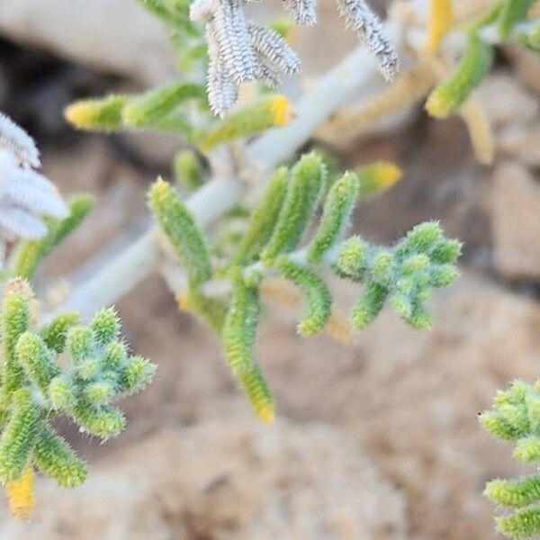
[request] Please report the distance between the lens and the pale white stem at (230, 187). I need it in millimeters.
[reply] 142 millimetres.
